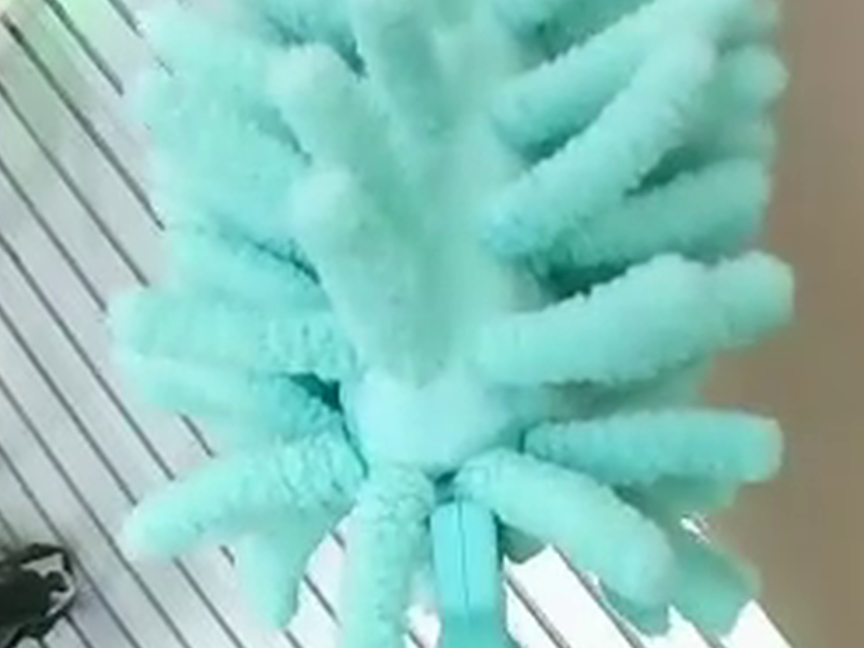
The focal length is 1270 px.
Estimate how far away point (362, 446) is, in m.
0.119
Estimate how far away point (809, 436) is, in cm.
37.4
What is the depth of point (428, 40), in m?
0.111
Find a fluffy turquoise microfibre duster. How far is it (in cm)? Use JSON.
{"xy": [456, 110], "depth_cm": 11.4}
